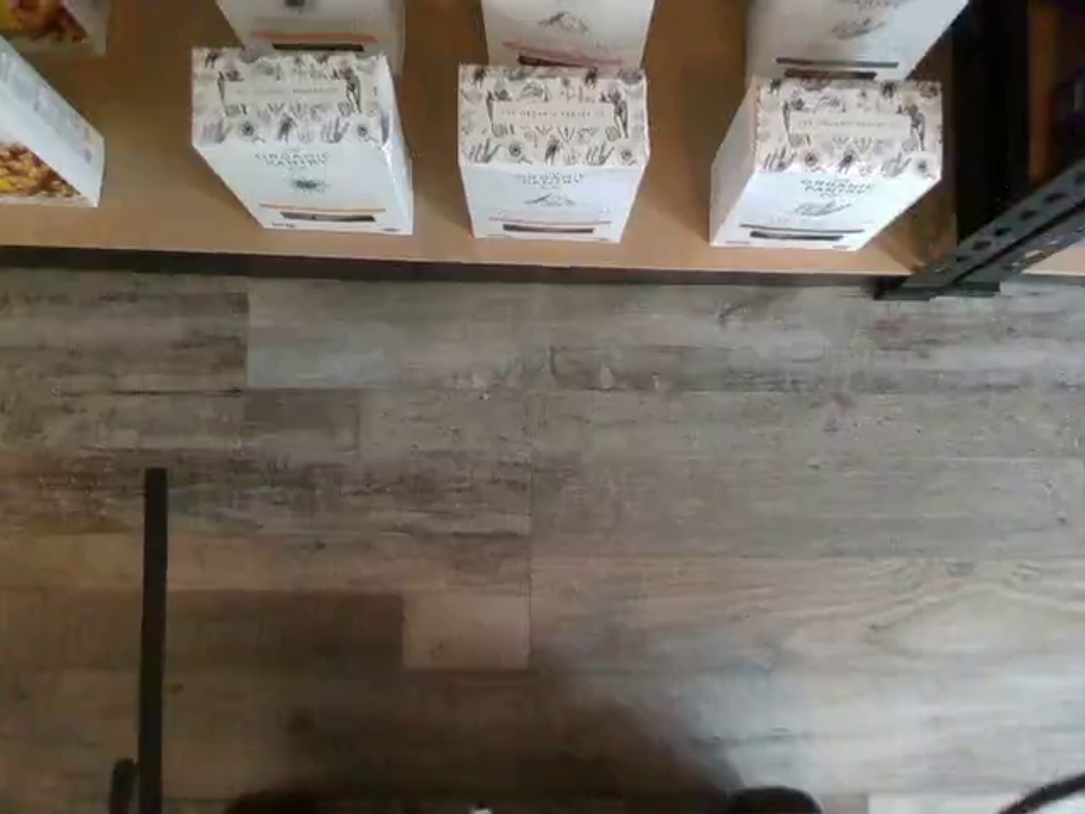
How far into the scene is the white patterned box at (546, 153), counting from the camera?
~25.8 inches
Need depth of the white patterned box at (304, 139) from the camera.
~25.7 inches
